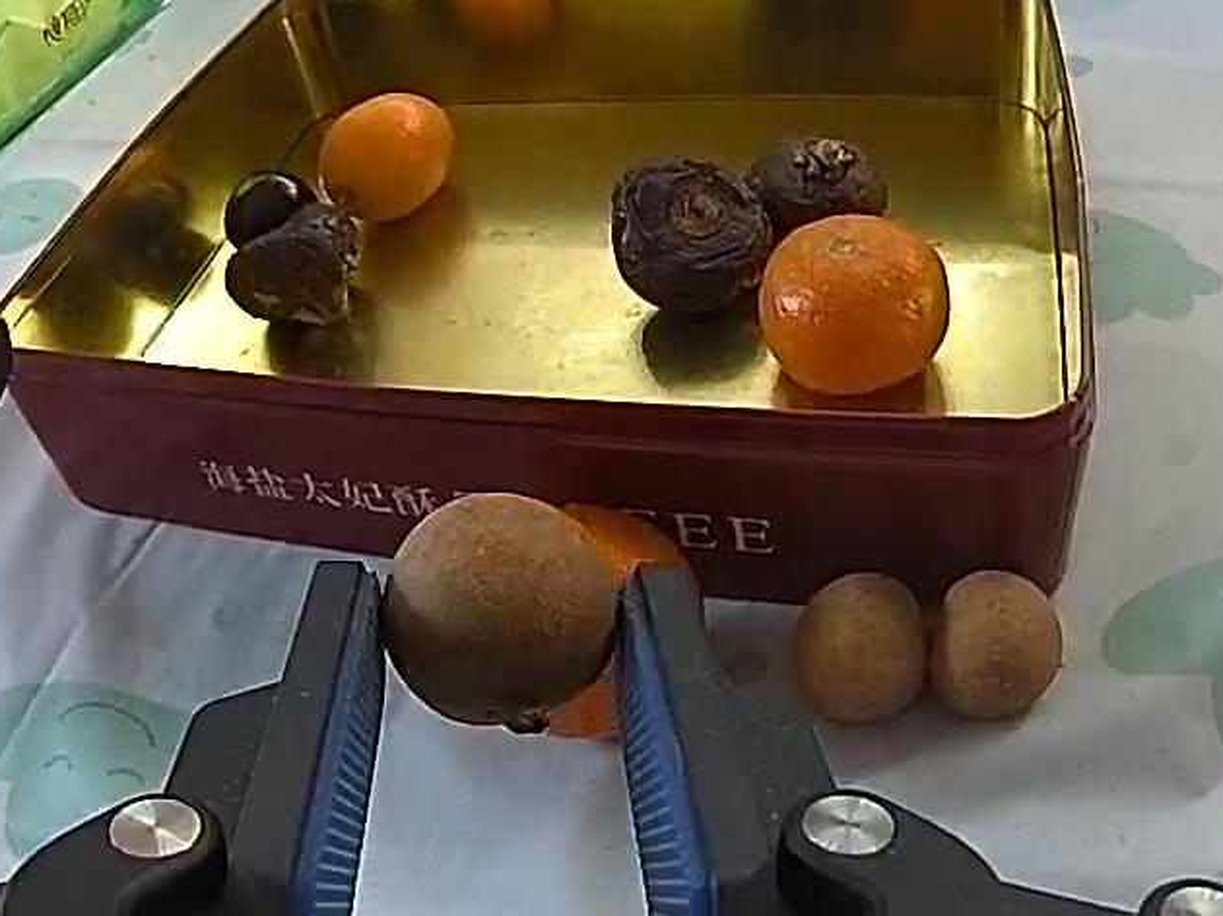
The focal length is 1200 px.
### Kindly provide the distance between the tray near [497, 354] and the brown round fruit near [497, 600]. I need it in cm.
The distance is about 18.1 centimeters.

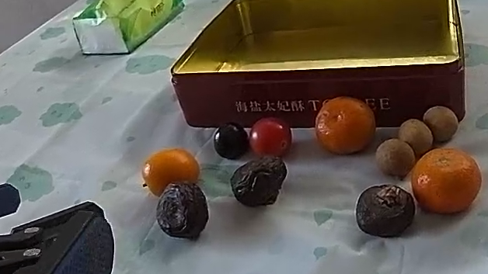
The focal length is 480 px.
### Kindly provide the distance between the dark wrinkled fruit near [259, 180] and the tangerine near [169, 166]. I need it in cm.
The distance is about 7.2 centimeters.

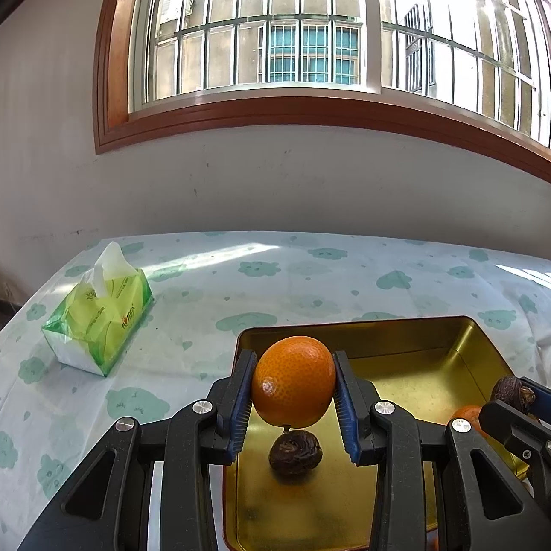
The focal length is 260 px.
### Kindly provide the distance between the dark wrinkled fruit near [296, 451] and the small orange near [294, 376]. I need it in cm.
The distance is about 9.2 centimeters.

